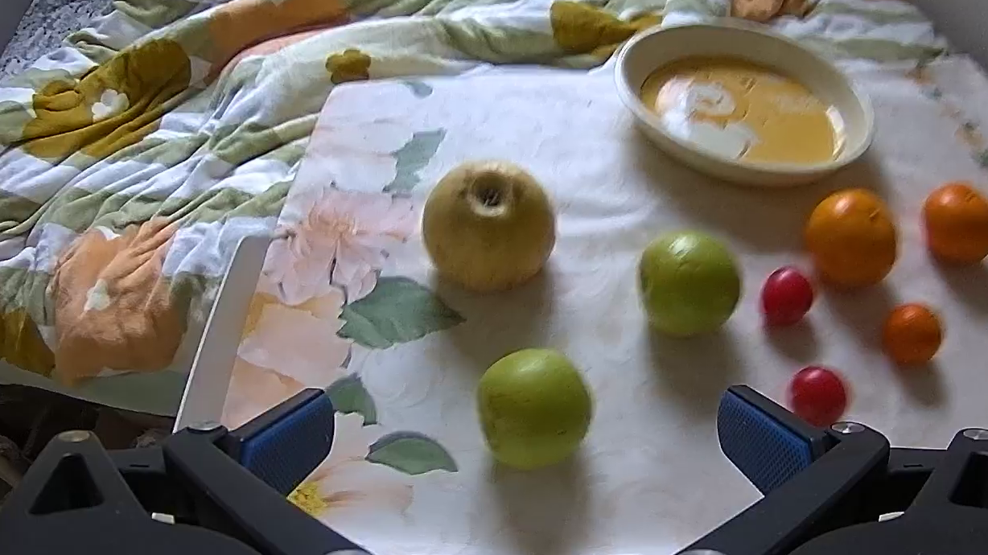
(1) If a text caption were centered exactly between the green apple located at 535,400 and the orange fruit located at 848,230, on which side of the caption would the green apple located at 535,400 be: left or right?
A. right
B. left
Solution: B
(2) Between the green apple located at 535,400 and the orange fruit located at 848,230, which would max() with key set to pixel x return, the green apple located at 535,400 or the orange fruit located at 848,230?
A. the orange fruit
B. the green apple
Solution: A
